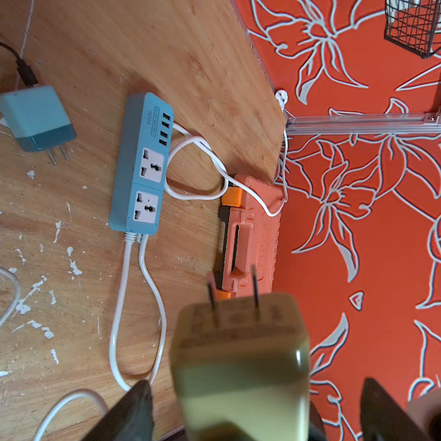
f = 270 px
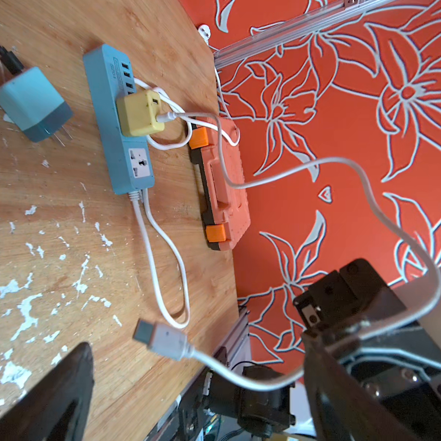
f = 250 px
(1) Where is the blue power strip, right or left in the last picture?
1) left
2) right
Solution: 1
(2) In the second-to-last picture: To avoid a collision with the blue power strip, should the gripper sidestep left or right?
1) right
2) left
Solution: 1
